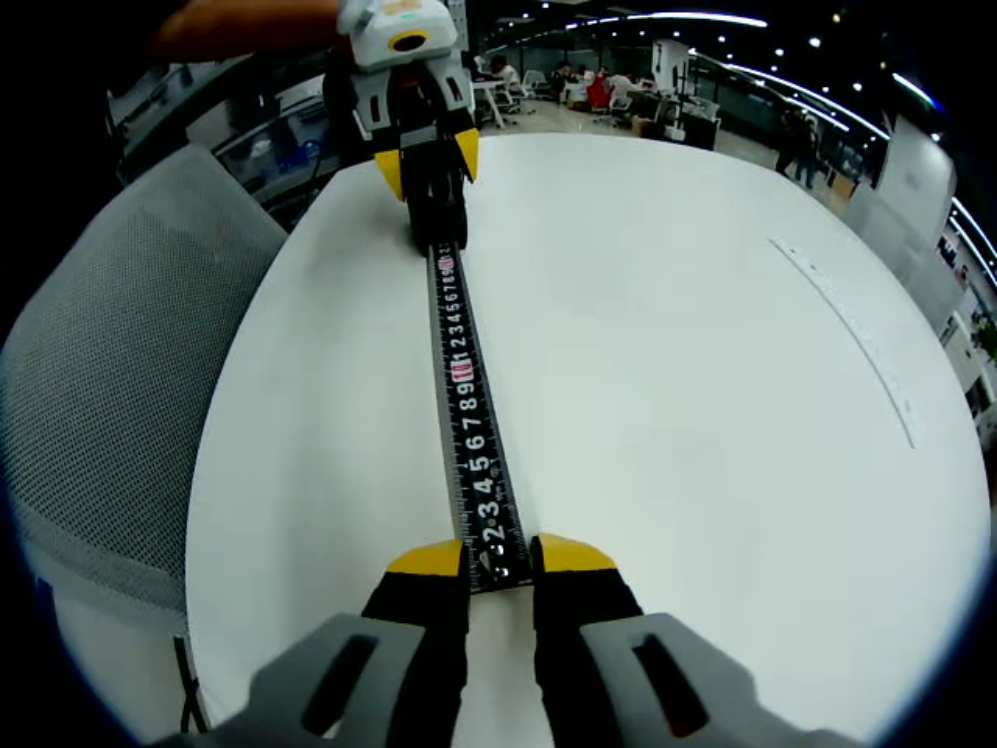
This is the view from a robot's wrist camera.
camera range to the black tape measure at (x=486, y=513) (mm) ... 122
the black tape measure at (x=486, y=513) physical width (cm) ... 2.5
